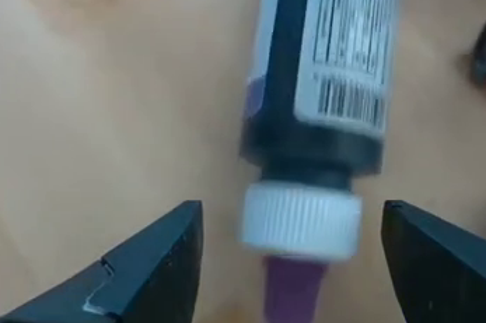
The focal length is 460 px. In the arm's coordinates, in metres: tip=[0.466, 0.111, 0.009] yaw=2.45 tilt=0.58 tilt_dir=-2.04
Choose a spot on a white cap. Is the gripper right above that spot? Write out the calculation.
White cap: pixel (300, 218)
Where the gripper would land: (304, 227)
Offset right in the picture ≈ 0.000 m
Offset up in the picture ≈ 0.001 m
Picture right, in the arm's axes = (cos(yaw), sin(yaw)) = (cos(2.45), sin(2.45)) = (-0.770, 0.638)
Picture up, in the arm's axes = (-sin(yaw), cos(yaw)) = (-0.638, -0.770)
Move = offset right × picture right + offset up × picture up = 0.000 × (-0.770, 0.638) + 0.001 × (-0.638, -0.770) = (-0.001, -0.001) m
New position = tip + move = (0.466, 0.111) + (-0.001, -0.001) = (0.465, 0.110) m
Distance to move = √((-0.001)² + (-0.001)²) = 0.001 m
Lined up (within 0.02 m)? 0.001 < 0.02, so yes
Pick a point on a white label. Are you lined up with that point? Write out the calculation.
White label: pixel (350, 10)
Where the gripper would land: (304, 227)
Offset right in the picture ≈ 0.012 m
Offset up in the picture ≈ 0.047 m
Picture right, in the arm's axes = (cos(yaw), sin(yaw)) = (cos(2.45), sin(2.45)) = (-0.770, 0.638)
Picture up, in the arm's axes = (-sin(yaw), cos(yaw)) = (-0.638, -0.770)
Move = offset right × picture right + offset up × picture up = 0.012 × (-0.770, 0.638) + 0.047 × (-0.638, -0.770) = (-0.039, -0.029) m
New position = tip + move = (0.466, 0.111) + (-0.039, -0.029) = (0.427, 0.082) m
Distance to move = √((-0.039)² + (-0.029)²) = 0.049 m
Lined up (within 0.02 m)? 0.049 ≥ 0.02, so no
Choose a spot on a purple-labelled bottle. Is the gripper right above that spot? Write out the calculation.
Purple-labelled bottle: pixel (325, 31)
Where the gripper would land: (304, 227)
Offset right in the picture ≈ 0.006 m
Offset up in the picture ≈ 0.041 m
Picture right, in the arm's axes = (cos(yaw), sin(yaw)) = (cos(2.45), sin(2.45)) = (-0.770, 0.638)
Picture up, in the arm's axes = (-sin(yaw), cos(yaw)) = (-0.638, -0.770)
Move = offset right × picture right + offset up × picture up = 0.006 × (-0.770, 0.638) + 0.041 × (-0.638, -0.770) = (-0.031, -0.028) m
New position = tip + move = (0.466, 0.111) + (-0.031, -0.028) = (0.435, 0.083) m
Distance to move = √((-0.031)² + (-0.028)²) = 0.042 m
Lined up (within 0.02 m)? 0.042 ≥ 0.02, so no
